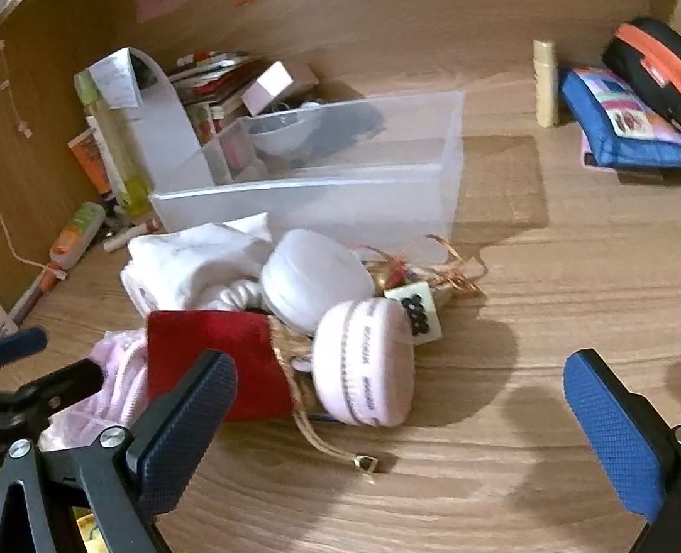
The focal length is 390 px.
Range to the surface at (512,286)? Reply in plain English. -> I'd say 229 mm.
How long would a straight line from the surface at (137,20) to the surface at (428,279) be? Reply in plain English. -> I get 585 mm.
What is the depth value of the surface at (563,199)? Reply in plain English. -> Close to 276 mm.
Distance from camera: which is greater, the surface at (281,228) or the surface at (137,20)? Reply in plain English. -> The surface at (137,20) is farther.
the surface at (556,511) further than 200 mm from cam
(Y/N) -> N.
